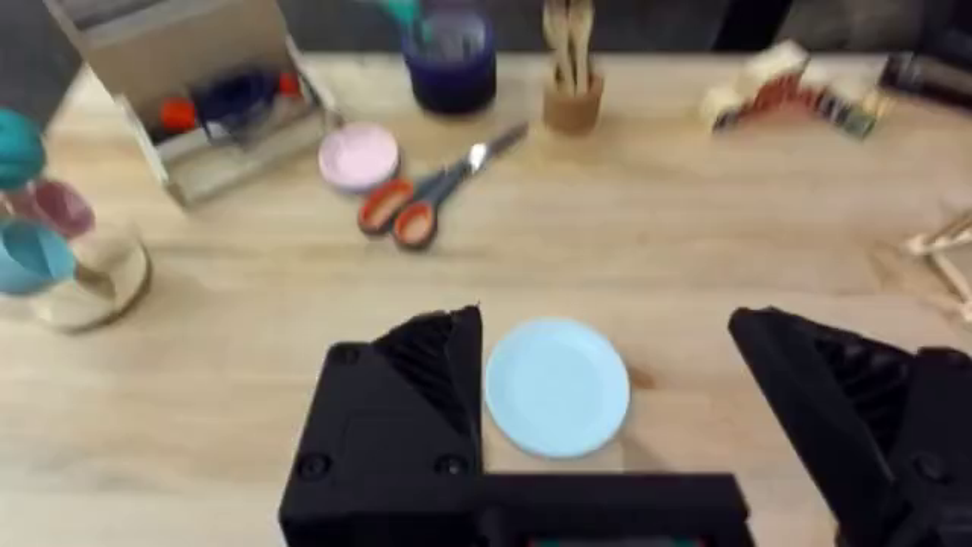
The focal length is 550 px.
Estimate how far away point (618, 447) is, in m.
0.422
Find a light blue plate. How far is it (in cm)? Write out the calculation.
Position in the image: (555, 386)
Edges: (557, 318), (557, 458)
Span in the image = 458 - 318 = 140 px
Actual span ≈ 11.4 cm
Depth = focal length · actual span / span in the image = 550 · 11.4 / 140 = 44.8 cm
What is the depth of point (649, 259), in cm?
50.6
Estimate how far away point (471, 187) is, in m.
0.554
